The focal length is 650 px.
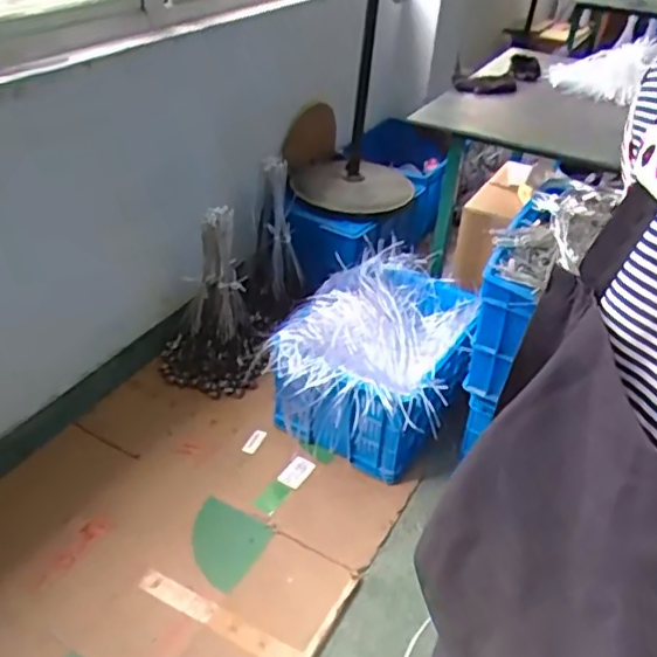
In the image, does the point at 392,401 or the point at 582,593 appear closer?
the point at 582,593

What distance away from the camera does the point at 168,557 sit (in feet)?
4.854

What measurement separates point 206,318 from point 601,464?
1.745 metres

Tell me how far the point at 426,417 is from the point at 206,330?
754 mm

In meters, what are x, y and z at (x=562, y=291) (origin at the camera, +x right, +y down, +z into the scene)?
(0.105, -0.016, 0.292)

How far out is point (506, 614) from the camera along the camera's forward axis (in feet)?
0.942

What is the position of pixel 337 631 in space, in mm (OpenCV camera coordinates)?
(18, 638, 1375)

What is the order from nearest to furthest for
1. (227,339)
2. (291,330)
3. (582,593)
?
(582,593)
(291,330)
(227,339)

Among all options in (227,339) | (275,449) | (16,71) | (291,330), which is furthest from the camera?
(227,339)

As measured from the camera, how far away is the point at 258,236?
6.302 feet

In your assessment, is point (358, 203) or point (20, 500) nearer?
point (20, 500)

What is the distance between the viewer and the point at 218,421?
1817 millimetres

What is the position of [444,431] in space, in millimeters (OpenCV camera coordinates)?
(295, 262, 1658)

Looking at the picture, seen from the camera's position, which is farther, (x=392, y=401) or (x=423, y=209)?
(x=423, y=209)

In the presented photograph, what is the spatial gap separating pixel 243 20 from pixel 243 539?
1353 millimetres

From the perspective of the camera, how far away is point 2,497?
1661 mm

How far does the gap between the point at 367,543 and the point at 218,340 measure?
748mm

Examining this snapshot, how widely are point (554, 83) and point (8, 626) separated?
192.0 centimetres

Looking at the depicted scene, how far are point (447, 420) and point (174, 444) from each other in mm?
711

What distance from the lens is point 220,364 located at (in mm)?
1991

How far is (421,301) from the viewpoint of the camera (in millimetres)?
1873

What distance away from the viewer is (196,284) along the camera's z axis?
6.535ft

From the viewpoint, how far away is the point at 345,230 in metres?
2.034
